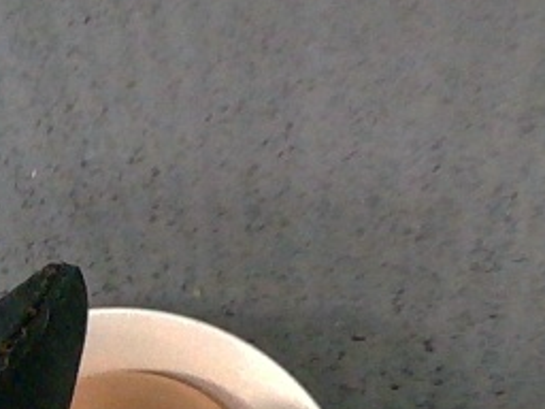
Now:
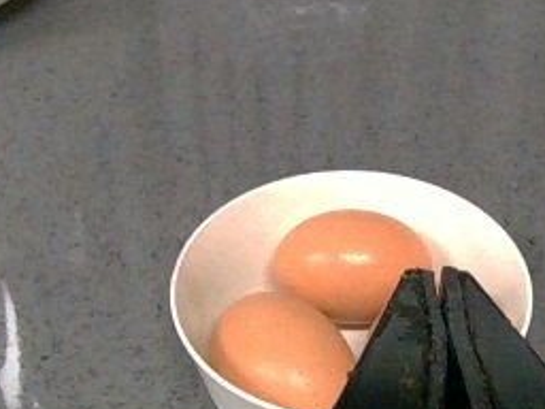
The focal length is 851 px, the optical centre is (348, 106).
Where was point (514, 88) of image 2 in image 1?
[439, 37]
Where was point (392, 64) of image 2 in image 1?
out of view
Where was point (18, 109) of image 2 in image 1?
out of view
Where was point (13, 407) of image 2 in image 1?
out of view
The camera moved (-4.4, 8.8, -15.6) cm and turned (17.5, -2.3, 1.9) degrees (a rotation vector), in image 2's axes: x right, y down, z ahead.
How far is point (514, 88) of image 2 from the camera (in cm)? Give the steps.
Same point in image 1: (439, 37)
Lens distortion: small
Corrected for the turn = (439, 37) rotated by (-17.5, 2.3, -1.9) degrees = (478, 297)
Shift in y = 297 - 88 = 209 px
Pixels from centre = 297 - 106 = 191 px
Depth = (focal length * move down - pixels from centre * move ahead) / shift = (851 * 8.8 - 191 * (-15.6)) / 209 = (7488.8 - (-2979.6)) / 209 = 10468.4 / 209 = 50.1 cm
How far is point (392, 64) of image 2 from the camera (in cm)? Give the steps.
Same point in image 1: out of view, so can't triangulate
Estimated depth ≈ 52.2 cm
